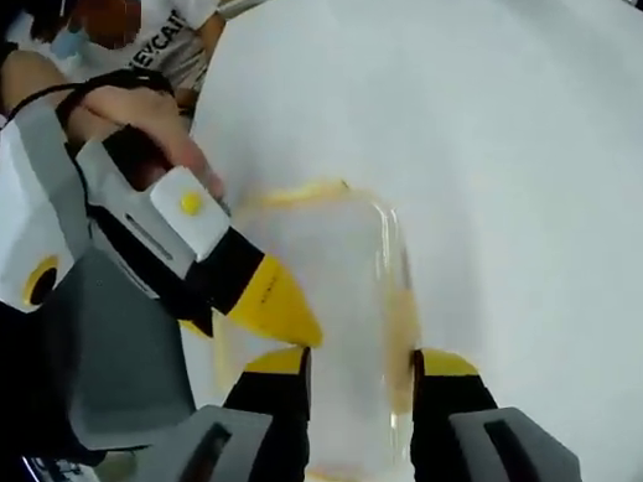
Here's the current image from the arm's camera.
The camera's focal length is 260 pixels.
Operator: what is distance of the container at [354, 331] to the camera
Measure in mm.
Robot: around 195 millimeters
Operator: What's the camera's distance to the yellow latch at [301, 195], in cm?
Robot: around 23.2 centimeters
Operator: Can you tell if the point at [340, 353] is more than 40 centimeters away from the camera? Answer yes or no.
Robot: no
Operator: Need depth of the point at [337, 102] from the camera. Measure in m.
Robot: around 0.237 meters
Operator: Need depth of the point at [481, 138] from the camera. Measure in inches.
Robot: around 7.1 inches
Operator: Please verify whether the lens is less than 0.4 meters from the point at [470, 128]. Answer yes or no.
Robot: yes
